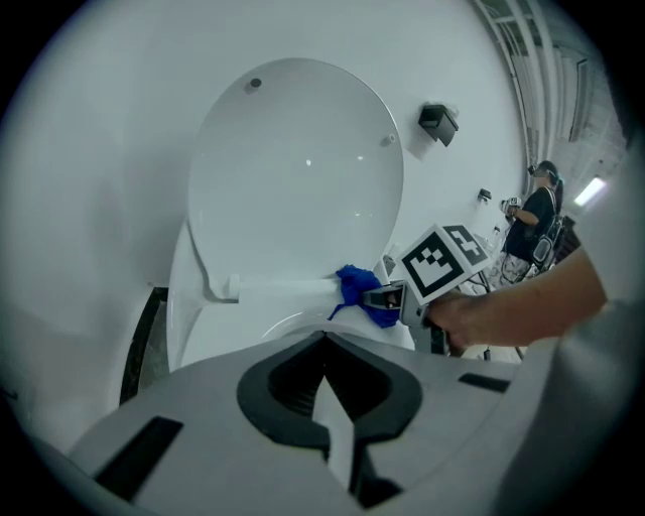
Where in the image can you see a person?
(529, 218)

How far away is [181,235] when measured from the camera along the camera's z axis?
0.532 ft

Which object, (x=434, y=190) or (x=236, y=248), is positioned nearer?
(x=236, y=248)

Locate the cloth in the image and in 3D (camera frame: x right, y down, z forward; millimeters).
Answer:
[358,293], at (66, 68, 275)

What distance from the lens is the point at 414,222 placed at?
0.822 m

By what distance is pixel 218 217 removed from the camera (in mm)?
180

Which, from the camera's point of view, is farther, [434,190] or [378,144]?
[434,190]

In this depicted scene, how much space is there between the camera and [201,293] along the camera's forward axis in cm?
19.5

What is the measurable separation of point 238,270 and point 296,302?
10.9cm

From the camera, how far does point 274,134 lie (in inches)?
6.79

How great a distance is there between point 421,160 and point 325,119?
67.3 centimetres

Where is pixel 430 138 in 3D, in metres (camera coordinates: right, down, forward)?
(0.522, -0.578, 0.531)

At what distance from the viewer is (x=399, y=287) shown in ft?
0.652

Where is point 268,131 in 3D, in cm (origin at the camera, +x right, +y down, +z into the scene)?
(-7.4, -17.3, 16.7)

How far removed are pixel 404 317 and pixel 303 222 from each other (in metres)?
0.208

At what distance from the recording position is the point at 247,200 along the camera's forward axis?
194 millimetres

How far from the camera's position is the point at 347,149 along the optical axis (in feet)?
0.745

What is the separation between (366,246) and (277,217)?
7.31 inches

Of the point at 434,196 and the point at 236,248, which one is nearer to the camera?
the point at 236,248
